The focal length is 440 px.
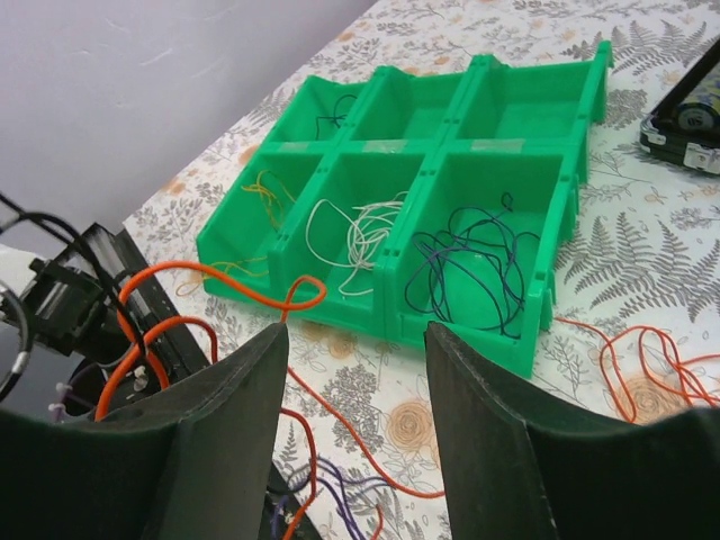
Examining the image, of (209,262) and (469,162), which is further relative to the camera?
(209,262)

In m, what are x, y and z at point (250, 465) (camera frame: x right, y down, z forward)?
(-0.024, 0.042, 0.098)

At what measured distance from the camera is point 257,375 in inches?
4.06

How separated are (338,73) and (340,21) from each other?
0.697 ft

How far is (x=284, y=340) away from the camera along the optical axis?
136 millimetres

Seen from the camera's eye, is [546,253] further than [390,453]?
No

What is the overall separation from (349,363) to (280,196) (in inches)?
9.70

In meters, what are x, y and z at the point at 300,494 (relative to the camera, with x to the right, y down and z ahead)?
(-0.049, 0.182, 0.364)

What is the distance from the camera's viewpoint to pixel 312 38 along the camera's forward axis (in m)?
0.851

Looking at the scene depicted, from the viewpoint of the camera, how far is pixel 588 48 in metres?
0.529

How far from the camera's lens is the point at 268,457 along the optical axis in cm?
11.5

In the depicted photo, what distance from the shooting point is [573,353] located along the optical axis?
1.121 ft

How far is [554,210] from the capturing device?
32.5 centimetres

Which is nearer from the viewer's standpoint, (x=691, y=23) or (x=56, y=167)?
(x=691, y=23)

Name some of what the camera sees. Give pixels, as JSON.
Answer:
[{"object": "orange cable", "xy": [226, 277]}]

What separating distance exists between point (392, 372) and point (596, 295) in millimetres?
183

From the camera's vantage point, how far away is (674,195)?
0.381 m

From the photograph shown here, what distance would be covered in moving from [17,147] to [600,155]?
0.781m
